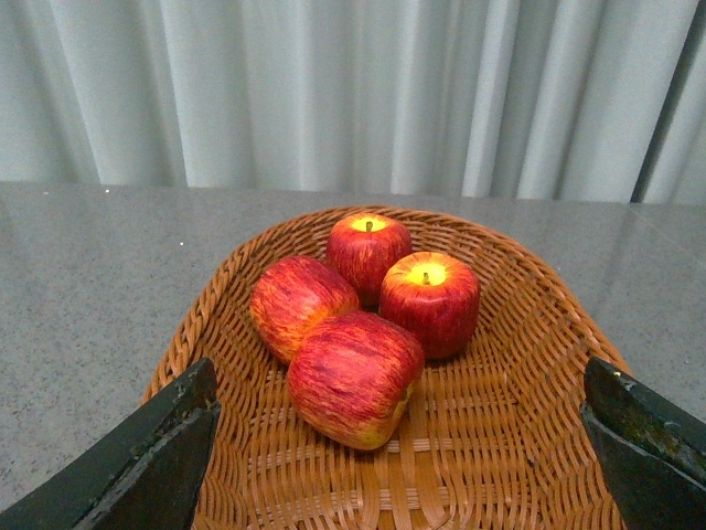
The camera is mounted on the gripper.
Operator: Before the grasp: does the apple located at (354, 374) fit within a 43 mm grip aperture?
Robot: no
